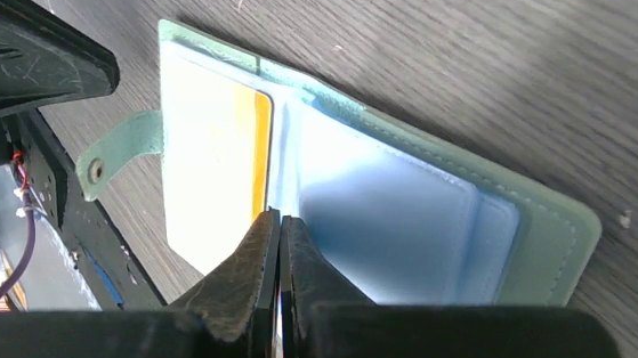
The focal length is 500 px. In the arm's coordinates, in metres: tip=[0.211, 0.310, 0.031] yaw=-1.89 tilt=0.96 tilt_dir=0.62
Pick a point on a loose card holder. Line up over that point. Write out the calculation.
Loose card holder: pixel (549, 234)
Spot straight below the gripper: (316, 207)
Offset right in the image ≈ 0.070 m
Offset up in the image ≈ 0.020 m, after correcting for the viewing angle (in raw pixels, the point is below the landing spot)
Image right, in the arm's axes = (cos(yaw), sin(yaw)) = (cos(-1.89), sin(-1.89)) = (-0.314, -0.949)
Image up, in the arm's axes = (-sin(yaw), cos(yaw)) = (0.949, -0.314)
Move = offset right · image right + offset up · image up = 0.070 · (-0.314, -0.949) + 0.020 · (0.949, -0.314) = (-0.003, -0.073) m
New position = tip + move = (0.211, 0.310) + (-0.003, -0.073) = (0.208, 0.237) m
Distance to move = √((-0.003)² + (-0.073)²) = 0.073 m
Lined up already (within 0.02 m)? 0.073 ≥ 0.02, so no
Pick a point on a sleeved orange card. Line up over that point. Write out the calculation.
Sleeved orange card: pixel (218, 177)
Spot straight below the gripper: (316, 207)
Offset right in the image ≈ -0.045 m
Offset up in the image ≈ -0.001 m
Image right, in the arm's axes = (cos(yaw), sin(yaw)) = (cos(-1.89), sin(-1.89)) = (-0.314, -0.949)
Image up, in the arm's axes = (-sin(yaw), cos(yaw)) = (0.949, -0.314)
Move = offset right · image right + offset up · image up = -0.045 · (-0.314, -0.949) + (-0.001) · (0.949, -0.314) = (0.013, 0.043) m
New position = tip + move = (0.211, 0.310) + (0.013, 0.043) = (0.224, 0.353) m
Distance to move = √(0.013² + 0.043²) = 0.045 m
Lined up already (within 0.02 m)? 0.045 ≥ 0.02, so no
